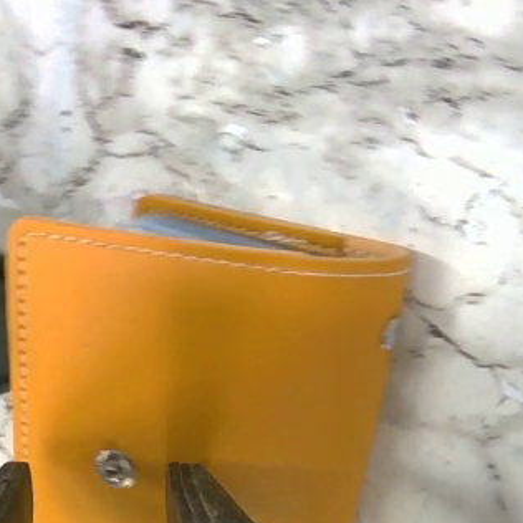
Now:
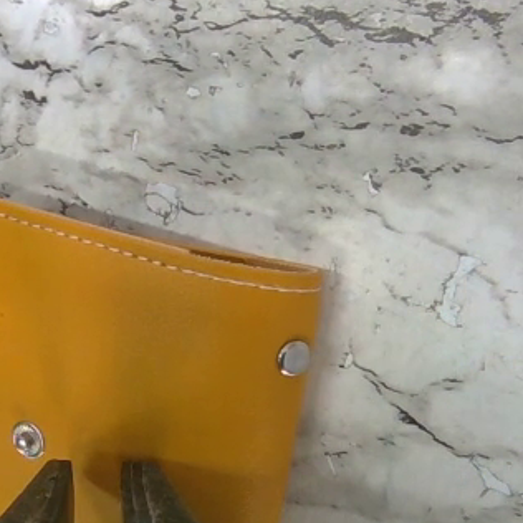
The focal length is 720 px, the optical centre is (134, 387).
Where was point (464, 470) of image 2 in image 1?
[484, 380]
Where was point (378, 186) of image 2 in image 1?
[413, 116]
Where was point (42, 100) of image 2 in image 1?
[139, 55]
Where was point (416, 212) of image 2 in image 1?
[445, 139]
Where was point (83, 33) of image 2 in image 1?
out of view
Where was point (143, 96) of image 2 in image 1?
[220, 47]
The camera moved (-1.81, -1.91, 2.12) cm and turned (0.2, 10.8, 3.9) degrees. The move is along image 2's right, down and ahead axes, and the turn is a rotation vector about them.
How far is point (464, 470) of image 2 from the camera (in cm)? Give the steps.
In image 1: (484, 380)
Lens distortion: small
With the camera's turn undone = (484, 380) rotated by (-0.2, -10.8, -3.9) degrees = (328, 365)
Disparity in x = 328 - 464 = -136 px
Pixels from centre = 328 - 134 = 194 px
Depth = (focal length * move right - pixels from centre * move ahead) / disparity = (720 * (-1.81) - 194 * 2.12) / (-136) = (-1303.2 - 411.28) / (-136) = -1714.48 / (-136) = 12.6 cm
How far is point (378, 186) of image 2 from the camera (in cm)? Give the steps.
In image 1: (413, 116)
Lens distortion: small
With the camera's turn undone = (413, 116) rotated by (-0.2, -10.8, -3.9) degrees = (248, 119)
Disparity in x = 248 - 378 = -130 px
Pixels from centre = 248 - 134 = 114 px
Depth = (focal length * move right - pixels from centre * move ahead) / disparity = (720 * (-1.81) - 114 * 2.12) / (-130) = (-1303.2 - 241.68) / (-130) = -1544.88 / (-130) = 11.9 cm
